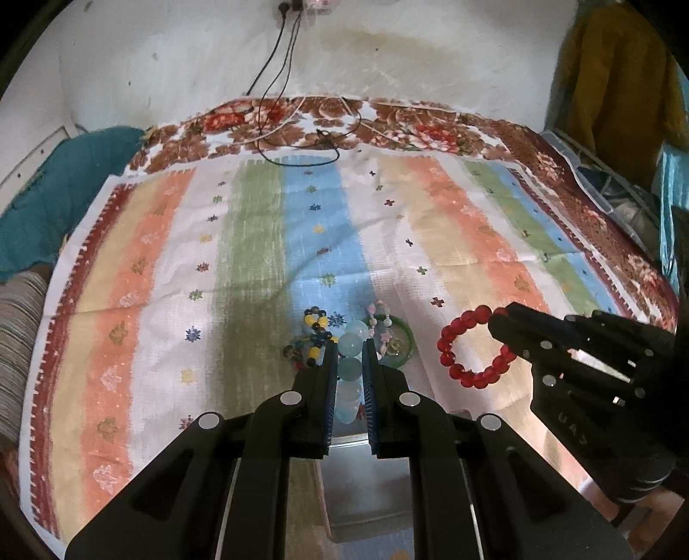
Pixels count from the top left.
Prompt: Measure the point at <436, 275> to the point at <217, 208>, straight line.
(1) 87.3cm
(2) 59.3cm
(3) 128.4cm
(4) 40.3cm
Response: (4)

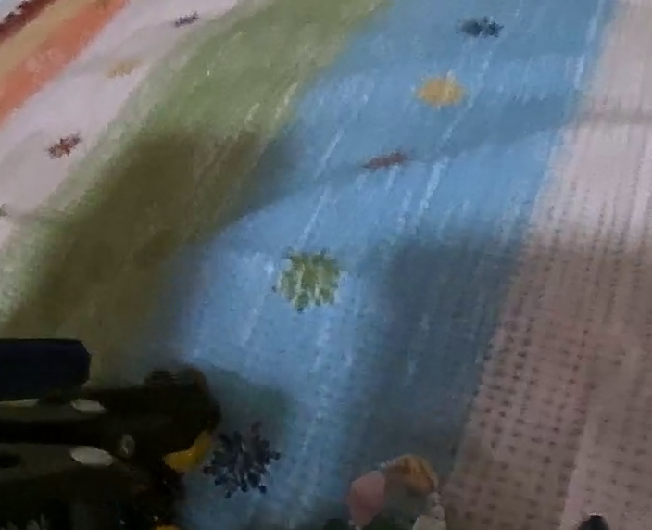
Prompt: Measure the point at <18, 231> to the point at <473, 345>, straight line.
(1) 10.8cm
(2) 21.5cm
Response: (2)

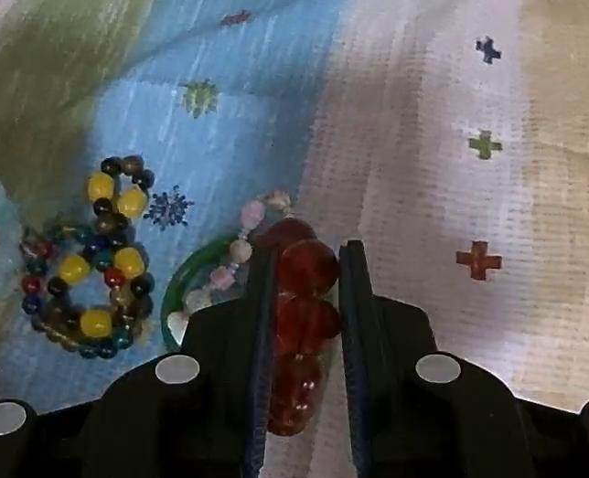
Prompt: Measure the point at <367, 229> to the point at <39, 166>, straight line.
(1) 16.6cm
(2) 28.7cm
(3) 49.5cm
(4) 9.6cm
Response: (1)

